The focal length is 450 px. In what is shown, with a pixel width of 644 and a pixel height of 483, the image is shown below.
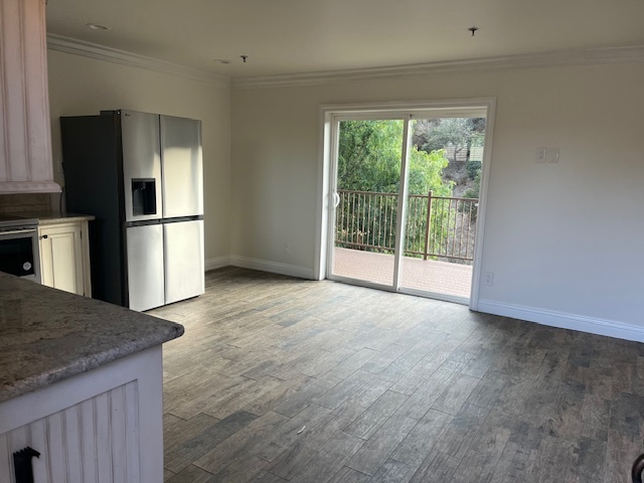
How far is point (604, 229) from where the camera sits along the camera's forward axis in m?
3.82

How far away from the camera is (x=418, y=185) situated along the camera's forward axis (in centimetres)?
494

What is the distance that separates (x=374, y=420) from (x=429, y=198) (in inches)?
120

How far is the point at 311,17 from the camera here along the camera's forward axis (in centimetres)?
309

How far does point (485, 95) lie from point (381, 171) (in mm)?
1335

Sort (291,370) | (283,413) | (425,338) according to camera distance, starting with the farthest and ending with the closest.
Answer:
(425,338) > (291,370) > (283,413)

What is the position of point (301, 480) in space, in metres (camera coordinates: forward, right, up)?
(2.02, -0.09, -1.06)

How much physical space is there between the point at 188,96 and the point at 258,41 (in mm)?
1714

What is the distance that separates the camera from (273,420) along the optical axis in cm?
248

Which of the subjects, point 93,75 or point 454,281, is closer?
point 93,75

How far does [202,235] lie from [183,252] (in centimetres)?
28

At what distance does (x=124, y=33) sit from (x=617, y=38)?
12.5 feet

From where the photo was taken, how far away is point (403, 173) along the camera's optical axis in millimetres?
4848

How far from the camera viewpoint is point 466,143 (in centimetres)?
452

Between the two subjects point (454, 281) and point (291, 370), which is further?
point (454, 281)

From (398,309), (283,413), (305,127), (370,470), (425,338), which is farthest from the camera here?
(305,127)

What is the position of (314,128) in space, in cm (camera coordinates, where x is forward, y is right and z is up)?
(523, -9, 130)

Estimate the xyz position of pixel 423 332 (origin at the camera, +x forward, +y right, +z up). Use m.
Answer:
(3.85, 0.86, -0.77)

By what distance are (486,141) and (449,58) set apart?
83 centimetres

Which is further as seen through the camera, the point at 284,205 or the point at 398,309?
the point at 284,205

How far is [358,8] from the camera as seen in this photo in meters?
2.87

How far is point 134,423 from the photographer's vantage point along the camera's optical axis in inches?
47.3

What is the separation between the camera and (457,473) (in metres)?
2.10
